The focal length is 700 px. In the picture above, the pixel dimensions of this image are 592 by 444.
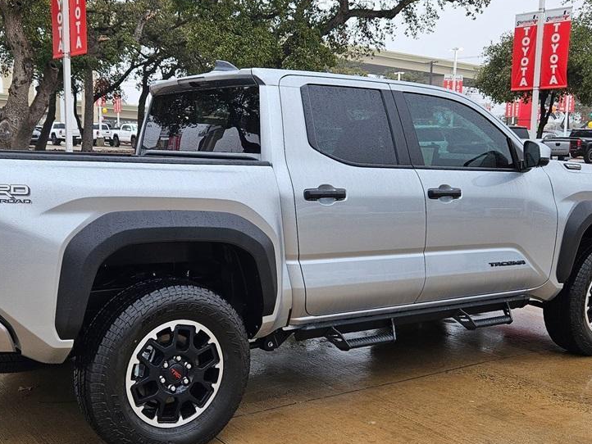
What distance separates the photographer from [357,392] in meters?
4.34

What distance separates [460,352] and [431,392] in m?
1.00

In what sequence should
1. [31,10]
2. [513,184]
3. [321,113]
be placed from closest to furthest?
[321,113], [513,184], [31,10]

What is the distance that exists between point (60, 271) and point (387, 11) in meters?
16.8

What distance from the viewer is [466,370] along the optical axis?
15.9 ft

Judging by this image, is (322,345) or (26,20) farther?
(26,20)

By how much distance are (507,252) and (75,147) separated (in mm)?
38027

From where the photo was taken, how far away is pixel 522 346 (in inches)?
216

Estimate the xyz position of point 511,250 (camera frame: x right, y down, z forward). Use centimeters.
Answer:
(138, 18, 462)

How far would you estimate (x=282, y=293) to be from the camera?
3591 mm

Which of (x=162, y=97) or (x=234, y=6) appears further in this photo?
(x=234, y=6)

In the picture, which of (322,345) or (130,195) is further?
(322,345)

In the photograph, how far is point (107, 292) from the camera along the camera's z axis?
341 centimetres

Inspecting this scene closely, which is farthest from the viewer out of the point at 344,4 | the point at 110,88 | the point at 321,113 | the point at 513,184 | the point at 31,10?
the point at 110,88

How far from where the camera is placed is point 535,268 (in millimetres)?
4746

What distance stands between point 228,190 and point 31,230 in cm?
95

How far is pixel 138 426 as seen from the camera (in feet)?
10.3

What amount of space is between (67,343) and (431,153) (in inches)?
96.3

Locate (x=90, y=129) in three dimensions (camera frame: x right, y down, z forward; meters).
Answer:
(-9.01, -4.08, 30.44)

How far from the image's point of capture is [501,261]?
4.57 m

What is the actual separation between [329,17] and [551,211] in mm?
14484

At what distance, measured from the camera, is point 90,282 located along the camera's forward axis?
2.99 m

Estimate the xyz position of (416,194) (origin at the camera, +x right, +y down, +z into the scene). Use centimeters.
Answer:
(69, -16, 409)
